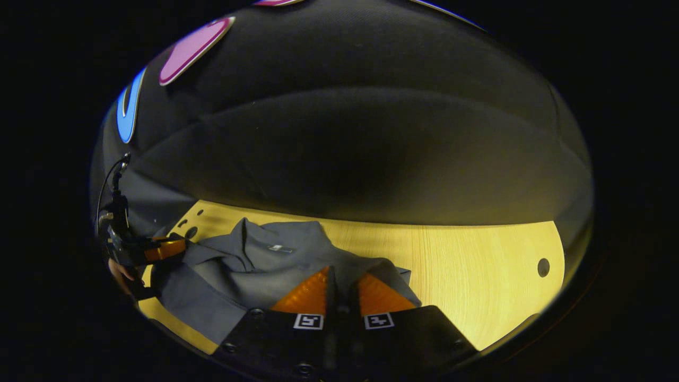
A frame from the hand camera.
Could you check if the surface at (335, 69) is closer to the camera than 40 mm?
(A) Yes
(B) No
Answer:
B
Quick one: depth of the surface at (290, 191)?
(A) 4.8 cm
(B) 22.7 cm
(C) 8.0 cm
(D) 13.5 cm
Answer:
B
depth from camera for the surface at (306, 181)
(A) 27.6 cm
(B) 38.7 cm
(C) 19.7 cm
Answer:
C
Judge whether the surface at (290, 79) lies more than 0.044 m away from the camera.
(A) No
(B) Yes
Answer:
B
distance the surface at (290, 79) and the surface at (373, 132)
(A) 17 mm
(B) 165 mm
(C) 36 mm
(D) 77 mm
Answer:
D
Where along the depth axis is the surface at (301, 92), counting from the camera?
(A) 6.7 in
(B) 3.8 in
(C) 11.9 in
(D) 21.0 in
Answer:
B
